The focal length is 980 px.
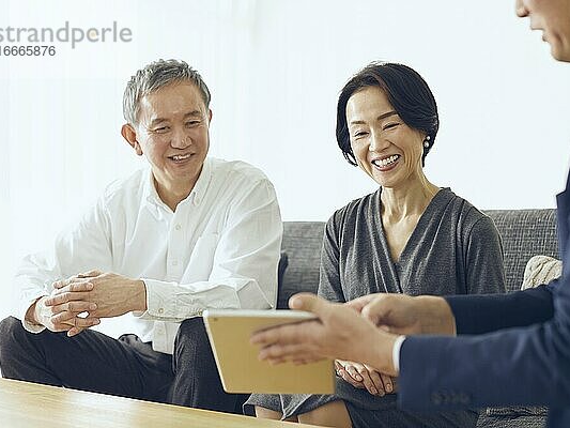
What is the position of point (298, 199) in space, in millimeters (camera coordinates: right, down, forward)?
(70, -72, 4941)

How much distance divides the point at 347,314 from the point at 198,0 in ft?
12.0

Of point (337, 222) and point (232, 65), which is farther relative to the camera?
point (232, 65)

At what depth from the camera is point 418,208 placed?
244 centimetres

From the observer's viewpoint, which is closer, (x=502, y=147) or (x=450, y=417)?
(x=450, y=417)

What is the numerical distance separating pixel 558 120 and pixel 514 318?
8.40ft

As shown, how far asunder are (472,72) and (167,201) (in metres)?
1.79

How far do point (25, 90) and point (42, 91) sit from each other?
73 mm

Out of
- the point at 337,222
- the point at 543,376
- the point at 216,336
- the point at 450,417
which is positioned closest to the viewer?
the point at 543,376

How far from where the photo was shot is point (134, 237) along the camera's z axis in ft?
9.98

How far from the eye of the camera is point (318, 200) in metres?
4.87

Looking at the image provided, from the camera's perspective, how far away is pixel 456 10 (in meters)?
4.32

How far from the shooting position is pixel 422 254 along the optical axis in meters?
2.37

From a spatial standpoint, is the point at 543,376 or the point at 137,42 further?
the point at 137,42

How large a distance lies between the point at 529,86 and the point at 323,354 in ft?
9.78

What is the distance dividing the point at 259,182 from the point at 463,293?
813mm

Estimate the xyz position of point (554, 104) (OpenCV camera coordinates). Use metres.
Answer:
(1.10, -0.45, 3.99)

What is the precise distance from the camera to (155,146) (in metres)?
2.91

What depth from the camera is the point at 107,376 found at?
9.13ft

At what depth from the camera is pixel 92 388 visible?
281 centimetres

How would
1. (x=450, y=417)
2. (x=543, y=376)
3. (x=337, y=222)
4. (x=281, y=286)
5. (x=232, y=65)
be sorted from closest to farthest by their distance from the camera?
(x=543, y=376) < (x=450, y=417) < (x=337, y=222) < (x=281, y=286) < (x=232, y=65)

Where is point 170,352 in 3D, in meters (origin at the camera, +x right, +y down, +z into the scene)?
(-0.33, 0.40, 2.88)

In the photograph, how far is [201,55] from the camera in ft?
15.7
